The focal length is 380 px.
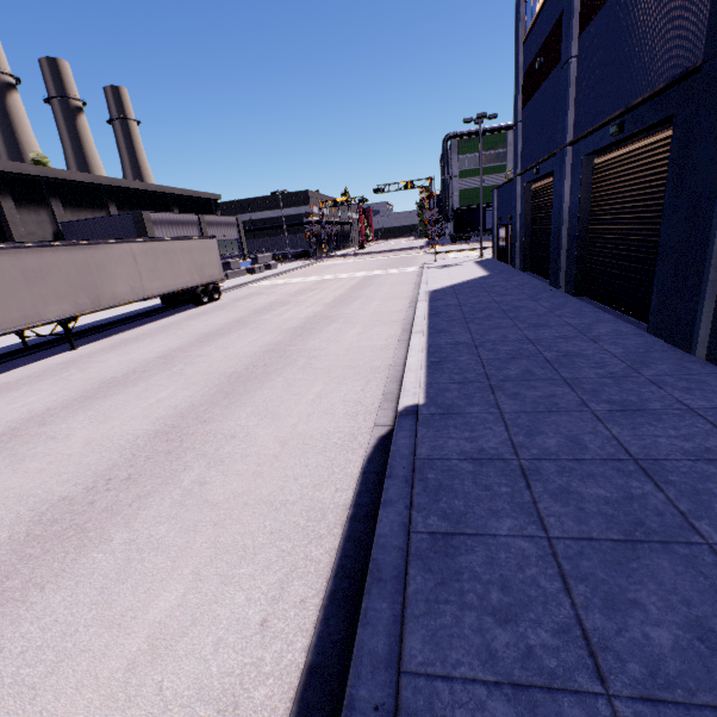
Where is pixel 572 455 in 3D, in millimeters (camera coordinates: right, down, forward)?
(2561, 1164, 4533)

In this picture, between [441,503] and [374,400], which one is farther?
[374,400]

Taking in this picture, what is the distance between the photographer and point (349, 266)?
137 ft

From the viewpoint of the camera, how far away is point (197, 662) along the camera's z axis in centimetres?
299

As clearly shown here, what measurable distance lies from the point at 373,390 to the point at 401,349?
8.27 feet

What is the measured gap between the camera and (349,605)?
3.23 metres

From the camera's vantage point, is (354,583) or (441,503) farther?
(441,503)

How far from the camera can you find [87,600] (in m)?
3.67

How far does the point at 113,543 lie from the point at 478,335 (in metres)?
8.47

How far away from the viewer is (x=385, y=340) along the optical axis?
11378mm

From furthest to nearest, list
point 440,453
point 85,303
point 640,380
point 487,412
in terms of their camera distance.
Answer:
point 85,303, point 640,380, point 487,412, point 440,453

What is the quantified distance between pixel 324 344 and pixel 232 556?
803 cm

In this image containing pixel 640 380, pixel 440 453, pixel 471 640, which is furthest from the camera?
pixel 640 380

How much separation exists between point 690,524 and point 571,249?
1231 cm

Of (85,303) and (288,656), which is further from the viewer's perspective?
(85,303)

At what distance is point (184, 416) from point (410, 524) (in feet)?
18.3

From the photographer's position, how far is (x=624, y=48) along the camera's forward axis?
9.25 meters

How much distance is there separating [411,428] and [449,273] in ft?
63.4

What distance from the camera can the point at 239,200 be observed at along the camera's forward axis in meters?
66.1

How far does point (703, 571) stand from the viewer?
2940 mm

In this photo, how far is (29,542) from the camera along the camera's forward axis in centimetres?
456

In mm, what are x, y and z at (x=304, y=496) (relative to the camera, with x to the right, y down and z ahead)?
(-681, 1737, 4805)

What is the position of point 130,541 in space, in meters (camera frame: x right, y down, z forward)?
(-2.61, 2.10, 4.39)
